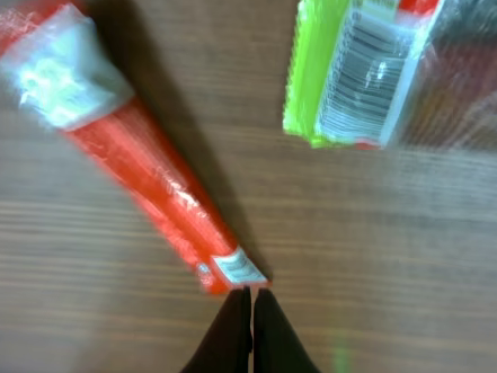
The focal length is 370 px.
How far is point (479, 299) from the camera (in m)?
0.18
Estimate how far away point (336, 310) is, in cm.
19.5
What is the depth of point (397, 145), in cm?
12.8
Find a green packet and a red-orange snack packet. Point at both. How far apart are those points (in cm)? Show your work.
Green packet: pixel (369, 10), depth ≈ 8.6 cm
Red-orange snack packet: pixel (70, 86), depth ≈ 10.3 cm
Offset across the image ≈ 8.0 cm
Depth offset = 10.3 − 8.6 = 1.7 cm
Total distance = √(offset across the image² + depth offset²) = √(8.0² + 1.7²) = 8.2 cm
